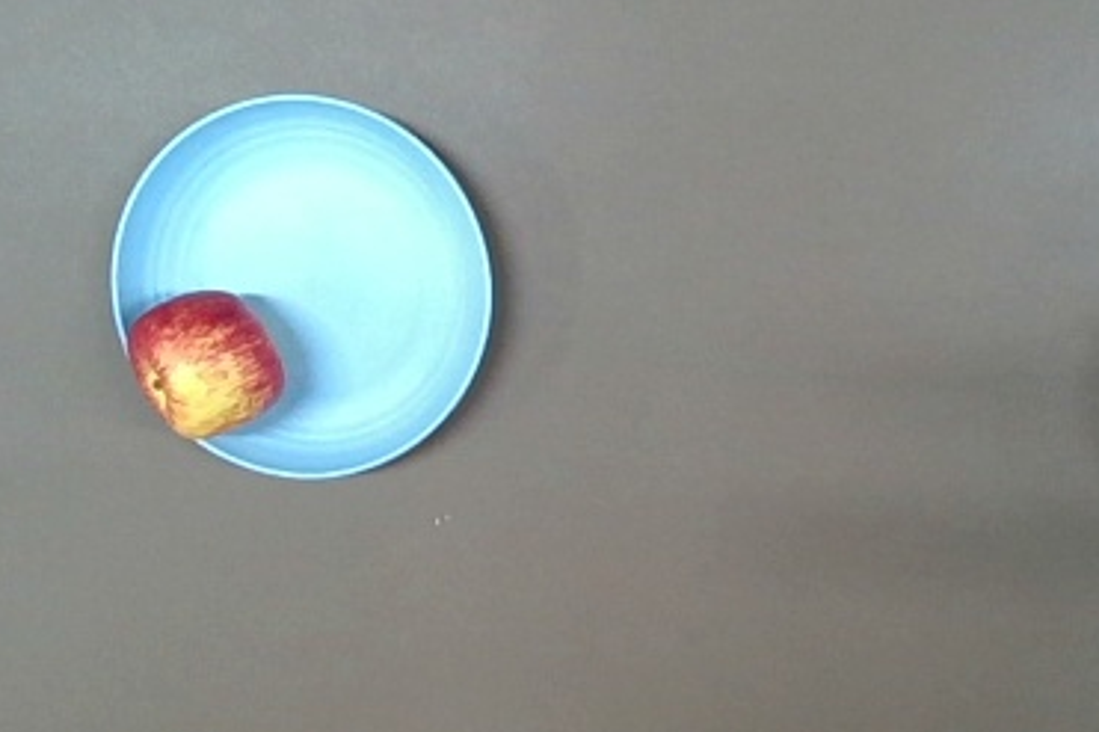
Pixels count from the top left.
Query: Let me know the depth of the apple. Round it. Don't use digits.
Result: twenty-two inches
Query: Does the apple measure wider than 3.7 inches across? True or false?
Result: false
Query: How far away does the light blue plate sit from the point where this was shot? Round it. Don't use digits.
Result: twenty-four inches
